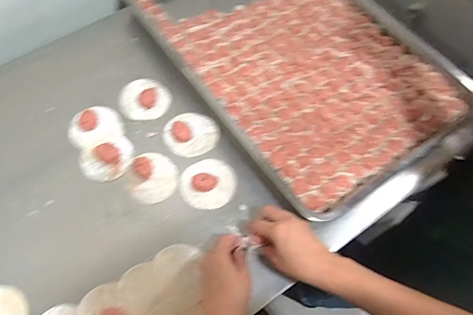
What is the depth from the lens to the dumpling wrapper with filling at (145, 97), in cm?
62.3
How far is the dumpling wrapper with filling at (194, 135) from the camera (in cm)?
59.5
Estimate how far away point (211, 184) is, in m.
0.544
